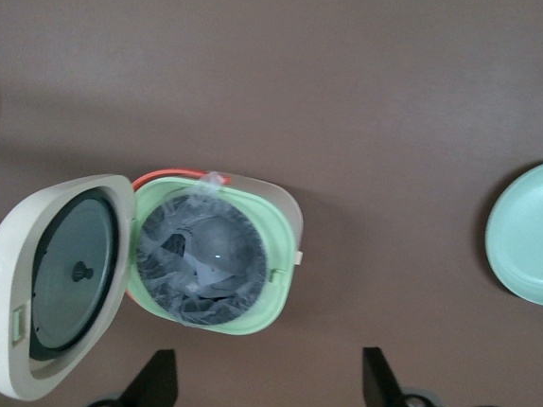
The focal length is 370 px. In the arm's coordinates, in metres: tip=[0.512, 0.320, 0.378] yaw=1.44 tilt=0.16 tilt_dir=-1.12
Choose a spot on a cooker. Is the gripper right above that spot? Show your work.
Cooker: at (211, 256)
Spot straight below the gripper: (325, 203)
Offset right in the image ≈ -0.102 m
Offset up in the image ≈ -0.021 m
Image right, in the arm's axes = (cos(yaw), sin(yaw)) = (cos(1.44), sin(1.44)) = (0.130, 0.991)
Image up, in the arm's axes = (-sin(yaw), cos(yaw)) = (-0.991, 0.130)
Move = offset right × image right + offset up × image up = -0.102 × (0.130, 0.991) + (-0.021) × (-0.991, 0.130) = (0.008, -0.104) m
Target = tip + move = (0.512, 0.320) + (0.008, -0.104) = (0.520, 0.216) m
Length of the move = √(0.008² + (-0.104)²) = 0.104 m
Lined up (within 0.02 m)? 0.104 ≥ 0.02, so no
